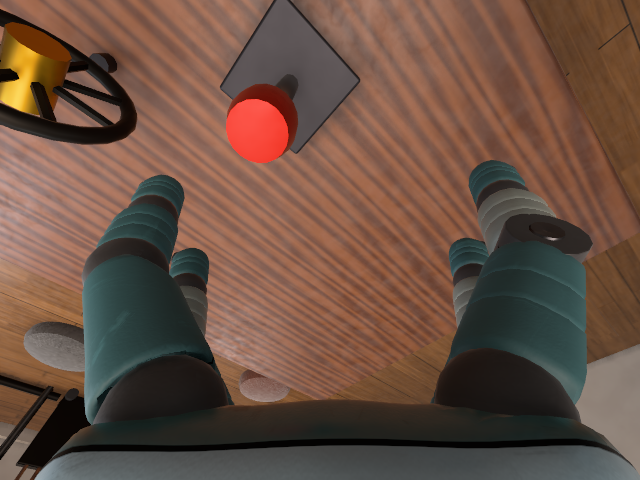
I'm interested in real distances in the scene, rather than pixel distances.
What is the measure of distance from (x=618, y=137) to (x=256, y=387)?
10.039 ft

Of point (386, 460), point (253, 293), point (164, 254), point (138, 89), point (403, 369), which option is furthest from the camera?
point (403, 369)

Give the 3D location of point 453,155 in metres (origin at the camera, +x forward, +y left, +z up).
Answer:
(0.698, -0.326, 0.207)

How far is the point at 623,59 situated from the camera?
1250mm

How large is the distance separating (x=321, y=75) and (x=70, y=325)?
9.354 ft

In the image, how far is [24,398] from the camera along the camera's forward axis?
301.5cm

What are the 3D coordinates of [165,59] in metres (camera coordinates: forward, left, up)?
(0.584, 0.316, 0.369)

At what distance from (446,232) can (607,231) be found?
464 mm

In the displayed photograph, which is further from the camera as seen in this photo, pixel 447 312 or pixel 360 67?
pixel 447 312

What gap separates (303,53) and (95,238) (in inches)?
30.95

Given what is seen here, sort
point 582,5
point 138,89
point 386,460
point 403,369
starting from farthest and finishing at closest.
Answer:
point 403,369 > point 582,5 > point 138,89 > point 386,460

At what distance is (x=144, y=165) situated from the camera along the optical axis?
715 mm

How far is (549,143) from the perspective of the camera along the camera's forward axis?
0.681m

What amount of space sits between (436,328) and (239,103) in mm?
1075

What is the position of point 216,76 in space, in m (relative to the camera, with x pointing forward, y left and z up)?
(0.602, 0.218, 0.344)

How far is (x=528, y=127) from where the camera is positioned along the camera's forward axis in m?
0.660

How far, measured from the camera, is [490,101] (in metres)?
0.629

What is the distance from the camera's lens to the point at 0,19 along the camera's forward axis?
45.1cm

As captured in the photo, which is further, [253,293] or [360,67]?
[253,293]

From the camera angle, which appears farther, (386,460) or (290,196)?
(290,196)

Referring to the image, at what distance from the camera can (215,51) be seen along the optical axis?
57.6 centimetres

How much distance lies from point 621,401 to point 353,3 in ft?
11.421

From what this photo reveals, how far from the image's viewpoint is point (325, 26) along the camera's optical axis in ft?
1.813
